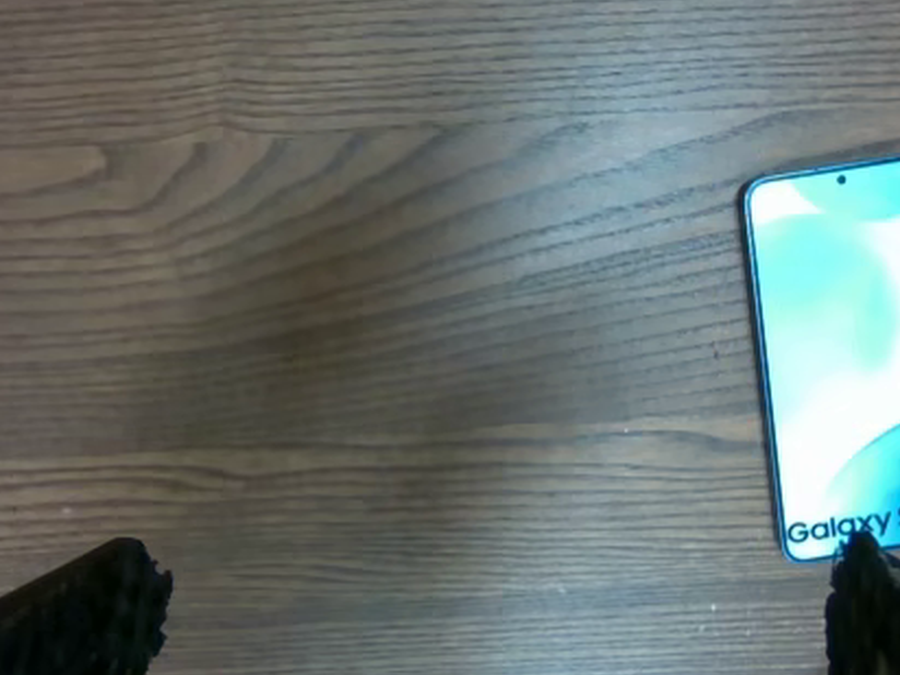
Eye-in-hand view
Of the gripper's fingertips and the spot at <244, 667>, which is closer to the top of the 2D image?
The gripper's fingertips.
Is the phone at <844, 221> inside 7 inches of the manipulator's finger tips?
No.
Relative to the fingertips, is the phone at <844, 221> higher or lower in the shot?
Higher.
